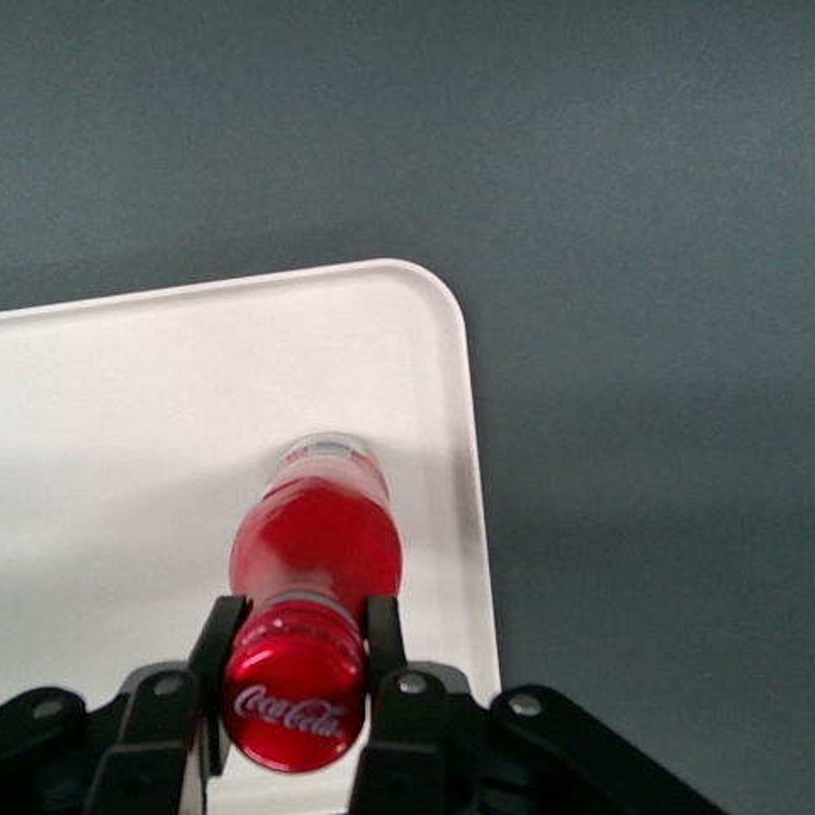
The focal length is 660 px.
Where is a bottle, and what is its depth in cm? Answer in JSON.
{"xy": [318, 550], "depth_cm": 15.5}
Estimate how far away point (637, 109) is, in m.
0.28
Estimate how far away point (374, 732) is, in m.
0.09
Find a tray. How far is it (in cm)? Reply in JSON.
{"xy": [22, 488], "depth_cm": 30.3}
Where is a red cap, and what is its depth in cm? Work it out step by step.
Location: (294, 671)
Opposite edges: (293, 600), (293, 771)
Apparent size = 771 - 600 = 171 px
Real size ~ 2.9 cm
Depth = focal length * real size / apparent size = 660 * 2.9 / 171 = 11.2 cm
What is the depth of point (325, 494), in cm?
17.7
